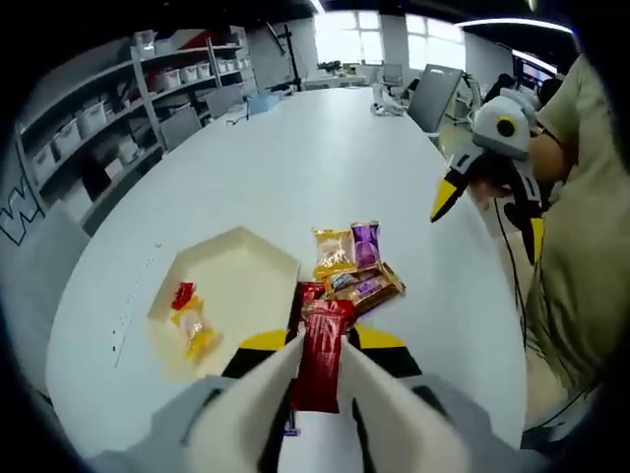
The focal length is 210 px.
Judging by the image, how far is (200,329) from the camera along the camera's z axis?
188 mm

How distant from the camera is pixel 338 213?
1.035ft

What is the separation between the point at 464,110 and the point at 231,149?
3.909 m

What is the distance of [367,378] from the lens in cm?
6.1

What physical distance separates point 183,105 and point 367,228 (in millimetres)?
3307

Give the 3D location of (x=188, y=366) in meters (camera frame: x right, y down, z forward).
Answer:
(-0.144, 0.142, 0.163)

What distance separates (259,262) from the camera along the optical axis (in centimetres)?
26.0

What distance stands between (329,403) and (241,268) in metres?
0.202

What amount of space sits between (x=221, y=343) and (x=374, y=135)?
0.582m

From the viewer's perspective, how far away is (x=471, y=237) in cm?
24.7

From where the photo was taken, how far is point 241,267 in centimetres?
25.9

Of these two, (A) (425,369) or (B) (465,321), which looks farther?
(B) (465,321)

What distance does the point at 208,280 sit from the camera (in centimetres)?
25.0

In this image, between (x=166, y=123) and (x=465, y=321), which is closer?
(x=465, y=321)

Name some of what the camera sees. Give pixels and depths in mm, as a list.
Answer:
- tray (232, 271): 257 mm

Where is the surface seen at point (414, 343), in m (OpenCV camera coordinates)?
(0.097, 0.107, 0.173)

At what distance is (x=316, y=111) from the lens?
785 millimetres

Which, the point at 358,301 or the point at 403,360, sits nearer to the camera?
the point at 403,360
